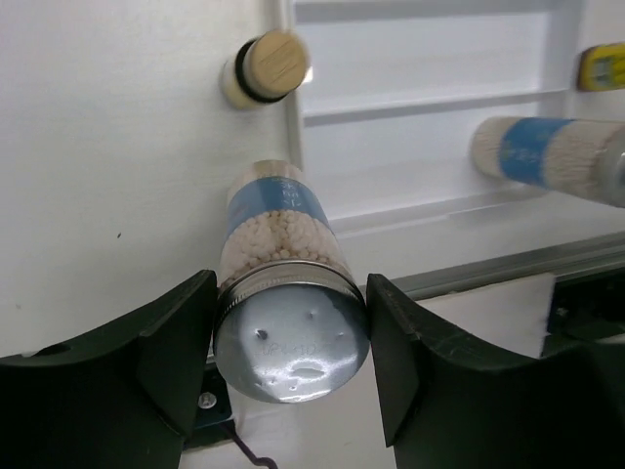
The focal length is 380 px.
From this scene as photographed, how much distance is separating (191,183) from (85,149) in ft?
0.282

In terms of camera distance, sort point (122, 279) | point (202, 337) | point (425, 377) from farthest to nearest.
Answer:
point (122, 279) → point (202, 337) → point (425, 377)

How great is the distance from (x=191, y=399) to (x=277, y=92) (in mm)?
139

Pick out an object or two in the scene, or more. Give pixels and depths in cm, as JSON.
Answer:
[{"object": "tan-capped small bottle", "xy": [266, 68], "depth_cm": 17.9}, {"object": "white shaker", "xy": [276, 215], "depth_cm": 16.3}]

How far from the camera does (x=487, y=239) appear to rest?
17.16 inches

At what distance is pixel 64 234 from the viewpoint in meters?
0.320

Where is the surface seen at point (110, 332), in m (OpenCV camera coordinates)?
(-0.044, 0.021, 0.087)

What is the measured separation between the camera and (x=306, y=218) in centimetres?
16.4

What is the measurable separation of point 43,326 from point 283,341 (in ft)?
1.035

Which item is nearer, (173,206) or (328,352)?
(328,352)

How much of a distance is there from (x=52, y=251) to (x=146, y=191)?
95 mm

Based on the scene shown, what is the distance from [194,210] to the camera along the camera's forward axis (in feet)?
1.122

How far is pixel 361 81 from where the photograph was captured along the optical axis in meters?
0.337

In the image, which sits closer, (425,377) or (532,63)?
(425,377)

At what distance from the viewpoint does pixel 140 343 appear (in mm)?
82

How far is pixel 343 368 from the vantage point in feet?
0.444

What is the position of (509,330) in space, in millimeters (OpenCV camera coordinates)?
(259, 118, 483)

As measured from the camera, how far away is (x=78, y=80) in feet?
0.944
